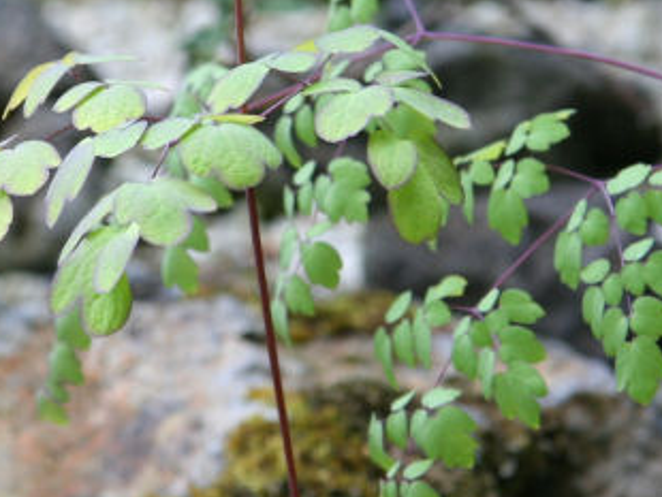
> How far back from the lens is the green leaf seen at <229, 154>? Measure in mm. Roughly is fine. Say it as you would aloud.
three hundred fifteen millimetres
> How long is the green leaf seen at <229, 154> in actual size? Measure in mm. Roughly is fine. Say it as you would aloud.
twenty-one millimetres
